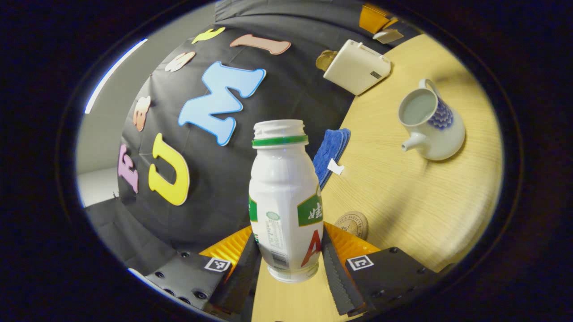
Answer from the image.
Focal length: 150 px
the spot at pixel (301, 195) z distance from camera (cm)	9
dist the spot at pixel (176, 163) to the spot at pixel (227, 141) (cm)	31
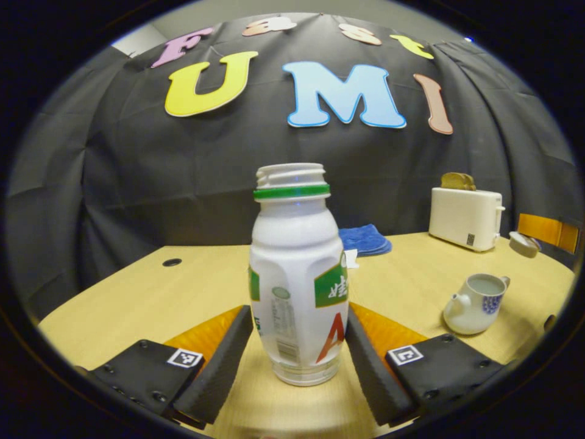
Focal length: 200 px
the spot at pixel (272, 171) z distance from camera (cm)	9
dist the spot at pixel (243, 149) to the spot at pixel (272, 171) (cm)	49
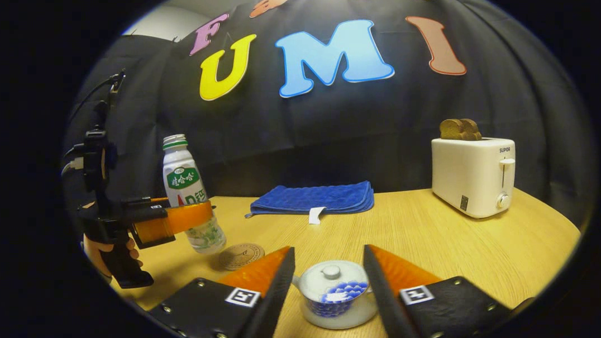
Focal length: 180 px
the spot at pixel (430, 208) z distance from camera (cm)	29
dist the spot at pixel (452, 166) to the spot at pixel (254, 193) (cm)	62
